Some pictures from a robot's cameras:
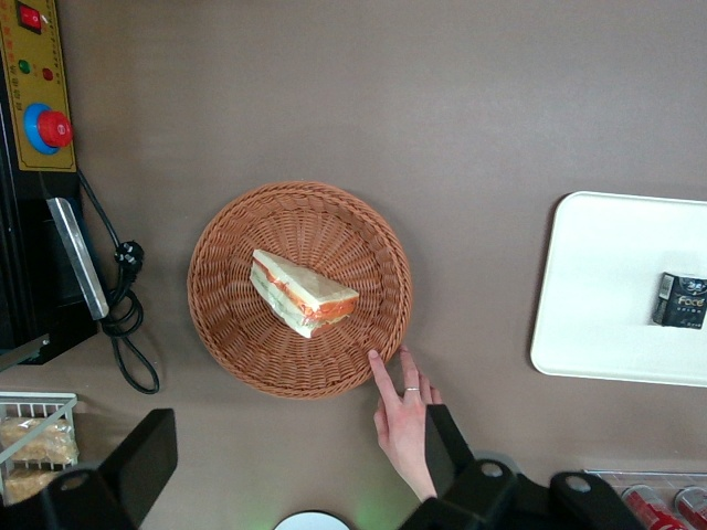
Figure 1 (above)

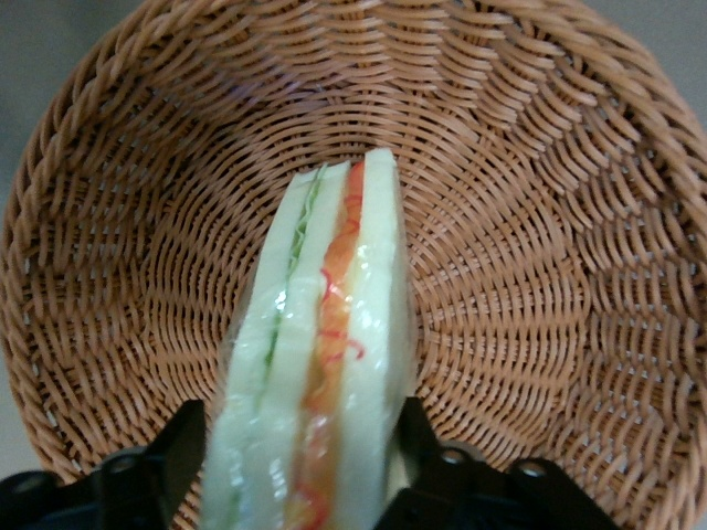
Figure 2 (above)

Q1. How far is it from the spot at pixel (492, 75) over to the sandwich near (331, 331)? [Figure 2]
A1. approx. 11.8 cm

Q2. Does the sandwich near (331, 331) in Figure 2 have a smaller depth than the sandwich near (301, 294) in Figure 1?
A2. yes

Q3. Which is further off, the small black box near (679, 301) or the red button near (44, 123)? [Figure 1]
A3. the small black box

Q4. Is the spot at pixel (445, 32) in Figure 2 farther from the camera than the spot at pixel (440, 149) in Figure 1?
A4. no

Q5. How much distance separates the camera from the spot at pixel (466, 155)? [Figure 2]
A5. approx. 18.9 cm

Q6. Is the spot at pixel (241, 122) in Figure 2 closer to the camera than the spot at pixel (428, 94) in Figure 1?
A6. yes

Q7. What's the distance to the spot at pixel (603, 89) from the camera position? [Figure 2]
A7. approx. 14.5 cm

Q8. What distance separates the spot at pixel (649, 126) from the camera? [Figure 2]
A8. approx. 14.2 cm

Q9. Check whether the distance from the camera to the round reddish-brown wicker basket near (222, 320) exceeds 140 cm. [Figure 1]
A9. no

